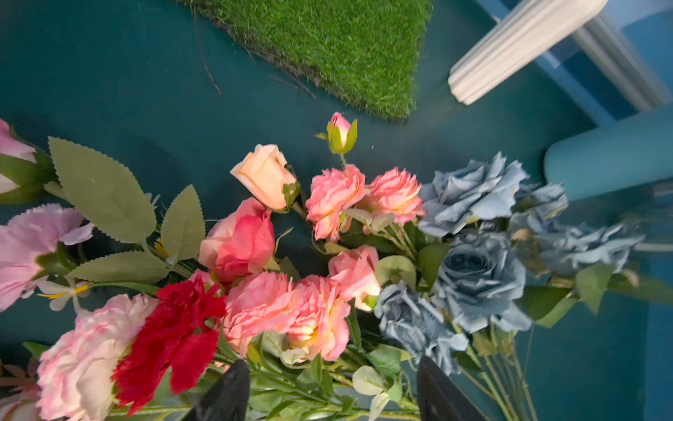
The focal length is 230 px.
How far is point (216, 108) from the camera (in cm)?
23.0
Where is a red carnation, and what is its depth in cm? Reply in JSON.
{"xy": [176, 342], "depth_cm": 12.5}
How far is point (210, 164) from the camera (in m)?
0.223
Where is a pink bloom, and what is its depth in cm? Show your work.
Position in the image: (337, 187)
Endpoints: (314, 228), (352, 164)
Size in the image = √((352 - 314)² + (228 - 164)²) = 74 px
Actual size ≈ 6.1 cm
Depth = focal length · actual size / size in the image = 230 · 6.1 / 74 = 19.0 cm
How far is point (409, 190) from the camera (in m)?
0.224
